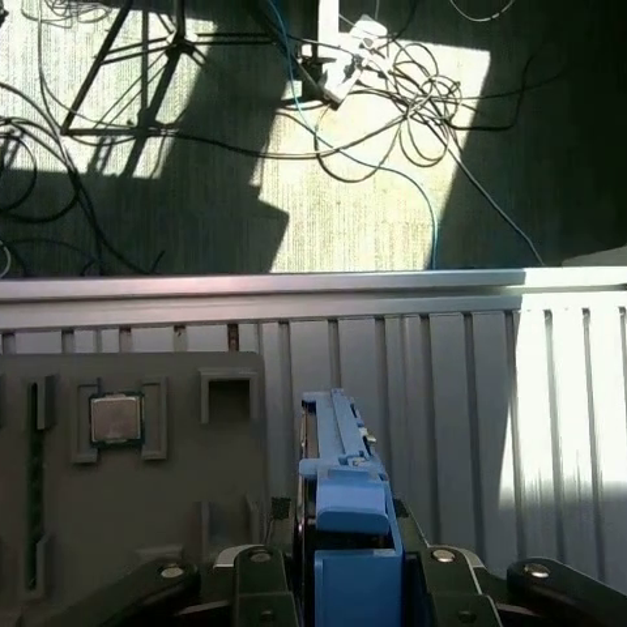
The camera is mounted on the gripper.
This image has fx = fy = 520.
> Which way, up or down in the image, would the grey tray located at (175,524) have to slide to end up at the square chip?
up
> In the robot's view, is the square chip wider than 0.07 m?
nope
> When the grey tray located at (175,524) is the comparison point, does the disk sit closer to the camera or farther from it?
closer
> What horizontal direction, left or right, takes the grey tray located at (175,524) to the disk in this picture?
right
> In terms of the image's left and right, which way does the square chip go to reach the disk?
right
